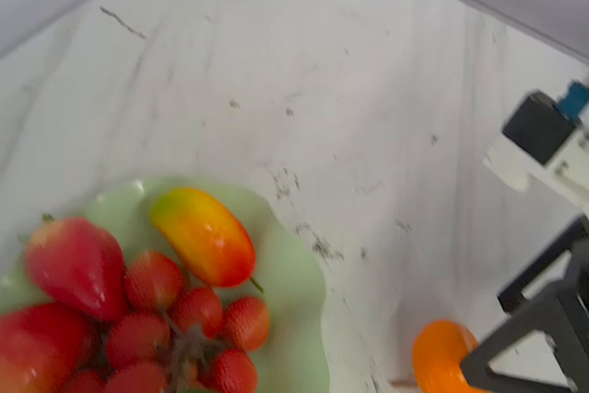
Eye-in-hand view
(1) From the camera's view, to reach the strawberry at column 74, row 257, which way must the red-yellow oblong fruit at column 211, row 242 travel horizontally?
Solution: Left
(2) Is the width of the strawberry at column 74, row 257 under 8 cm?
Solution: Yes
